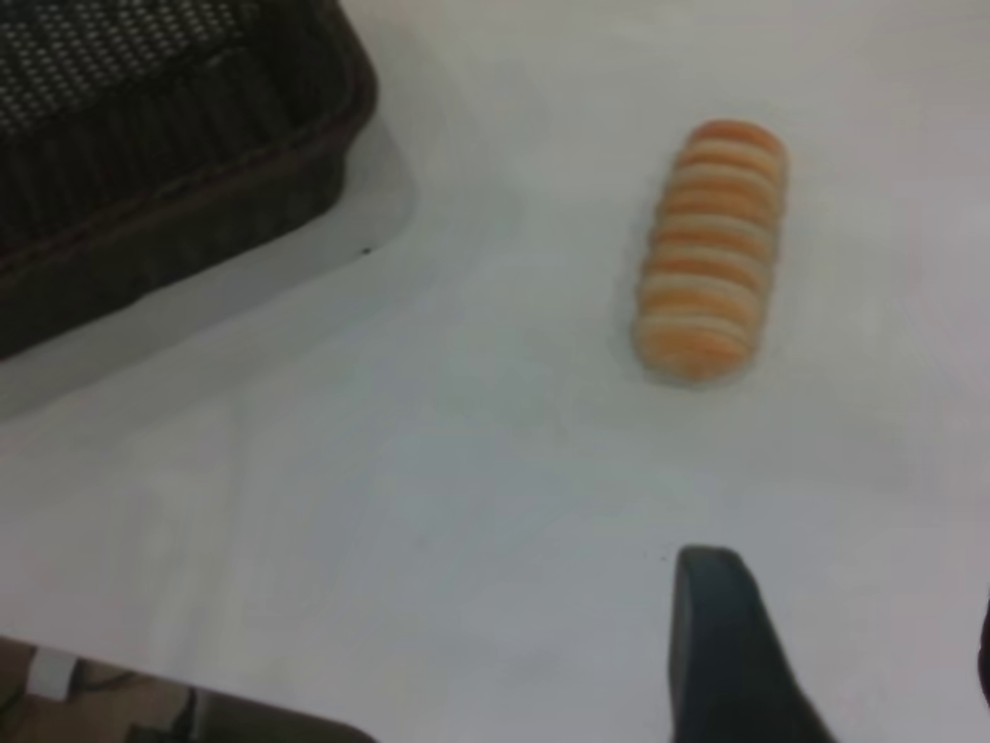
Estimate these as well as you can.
Could you tell me whether the bread at <713, 246> would fit into a gap 6 inches wide? Answer: yes
